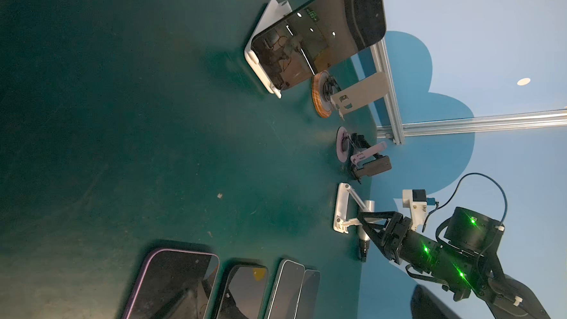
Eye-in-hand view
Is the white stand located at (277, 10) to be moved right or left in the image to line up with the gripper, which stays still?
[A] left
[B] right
B
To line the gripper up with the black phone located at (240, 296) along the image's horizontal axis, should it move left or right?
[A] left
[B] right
A
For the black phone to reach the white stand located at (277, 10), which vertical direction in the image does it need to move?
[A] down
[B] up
B
